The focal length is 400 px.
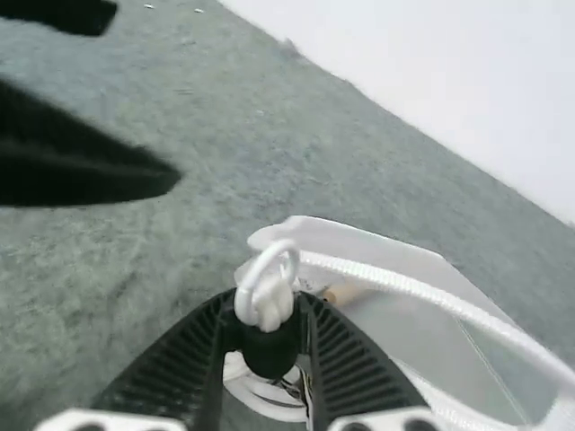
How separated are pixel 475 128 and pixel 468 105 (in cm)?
2.8

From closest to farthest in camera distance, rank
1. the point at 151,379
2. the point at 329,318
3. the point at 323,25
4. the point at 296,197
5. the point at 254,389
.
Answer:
the point at 151,379 → the point at 329,318 → the point at 254,389 → the point at 296,197 → the point at 323,25

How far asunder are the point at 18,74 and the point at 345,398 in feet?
1.500

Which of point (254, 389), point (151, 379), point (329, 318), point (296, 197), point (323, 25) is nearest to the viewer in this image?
point (151, 379)

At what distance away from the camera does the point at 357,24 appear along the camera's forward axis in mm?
459

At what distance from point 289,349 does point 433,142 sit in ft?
1.327

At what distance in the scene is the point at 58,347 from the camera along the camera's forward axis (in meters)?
0.238

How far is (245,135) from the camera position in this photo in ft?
1.321

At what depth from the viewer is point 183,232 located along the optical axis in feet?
0.993

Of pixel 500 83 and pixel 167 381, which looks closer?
pixel 167 381

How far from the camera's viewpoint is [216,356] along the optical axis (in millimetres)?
99

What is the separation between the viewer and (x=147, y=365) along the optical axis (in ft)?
0.295

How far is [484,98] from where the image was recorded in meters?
0.413

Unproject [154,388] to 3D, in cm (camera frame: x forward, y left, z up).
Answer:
(8.4, 2.9, -3.5)

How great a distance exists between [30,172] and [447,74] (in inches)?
16.42

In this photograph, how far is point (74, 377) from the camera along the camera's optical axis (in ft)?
0.754

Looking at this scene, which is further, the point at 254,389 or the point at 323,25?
the point at 323,25

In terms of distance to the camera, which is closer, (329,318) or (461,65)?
(329,318)

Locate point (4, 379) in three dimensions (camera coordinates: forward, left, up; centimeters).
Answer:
(22.2, 16.1, -9.0)

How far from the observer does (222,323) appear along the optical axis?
11.1cm

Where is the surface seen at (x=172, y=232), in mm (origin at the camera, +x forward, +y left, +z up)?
(300, 91, -12)

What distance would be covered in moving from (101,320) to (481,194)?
372mm

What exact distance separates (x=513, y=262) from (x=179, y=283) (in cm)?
29.5
